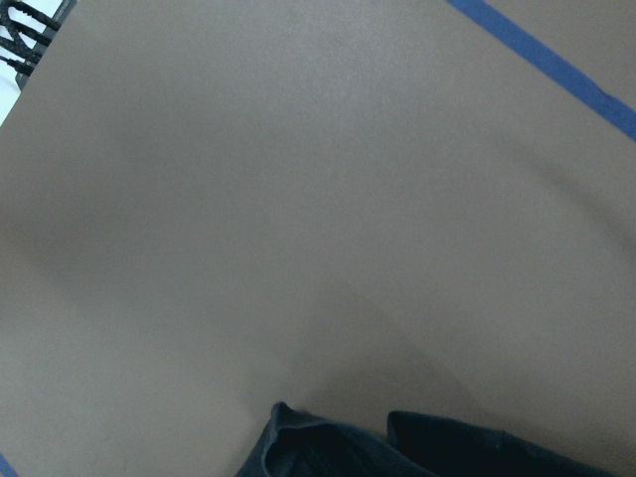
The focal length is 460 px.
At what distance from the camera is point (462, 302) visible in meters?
0.225

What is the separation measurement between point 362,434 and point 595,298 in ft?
0.409

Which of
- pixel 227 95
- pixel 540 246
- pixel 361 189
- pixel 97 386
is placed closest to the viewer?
pixel 540 246

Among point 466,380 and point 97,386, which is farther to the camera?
point 97,386

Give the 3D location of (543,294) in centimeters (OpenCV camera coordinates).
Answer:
(10.5, 2.7, 21.6)

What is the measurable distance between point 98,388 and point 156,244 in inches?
3.88

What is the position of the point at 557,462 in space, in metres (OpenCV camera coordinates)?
(0.107, 0.102, 0.206)

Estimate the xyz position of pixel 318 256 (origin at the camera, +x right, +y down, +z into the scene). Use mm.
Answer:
(0, 11, 246)

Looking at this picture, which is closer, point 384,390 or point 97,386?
point 384,390

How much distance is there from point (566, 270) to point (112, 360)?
0.849ft

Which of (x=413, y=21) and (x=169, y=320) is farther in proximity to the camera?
(x=169, y=320)

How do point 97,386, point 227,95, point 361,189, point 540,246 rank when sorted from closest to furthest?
point 540,246 → point 361,189 → point 227,95 → point 97,386

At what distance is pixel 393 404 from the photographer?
232mm

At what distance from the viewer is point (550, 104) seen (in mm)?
214

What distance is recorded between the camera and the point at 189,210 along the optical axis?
26.8cm

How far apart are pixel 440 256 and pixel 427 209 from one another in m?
0.025

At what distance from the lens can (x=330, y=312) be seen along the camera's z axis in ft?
0.798

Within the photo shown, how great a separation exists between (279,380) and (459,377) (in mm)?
94

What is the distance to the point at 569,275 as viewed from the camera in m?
0.213

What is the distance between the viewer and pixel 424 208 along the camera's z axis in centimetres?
23.1

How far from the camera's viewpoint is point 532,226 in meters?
0.217

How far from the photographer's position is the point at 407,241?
233mm

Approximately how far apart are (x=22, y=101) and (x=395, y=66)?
24.3 cm
